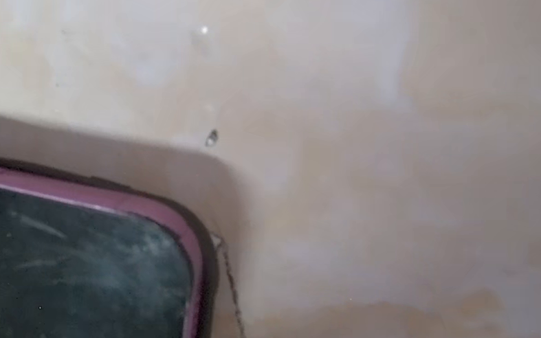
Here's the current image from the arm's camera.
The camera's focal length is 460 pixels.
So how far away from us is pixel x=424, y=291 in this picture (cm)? That's 9 cm.
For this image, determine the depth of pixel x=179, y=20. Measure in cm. Around 9 cm.
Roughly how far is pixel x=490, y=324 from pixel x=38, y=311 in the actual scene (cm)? The distance is about 8 cm.
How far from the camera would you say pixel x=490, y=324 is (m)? The depth is 0.09 m.
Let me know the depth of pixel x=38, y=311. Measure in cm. Around 9 cm.
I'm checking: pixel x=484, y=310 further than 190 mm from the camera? no
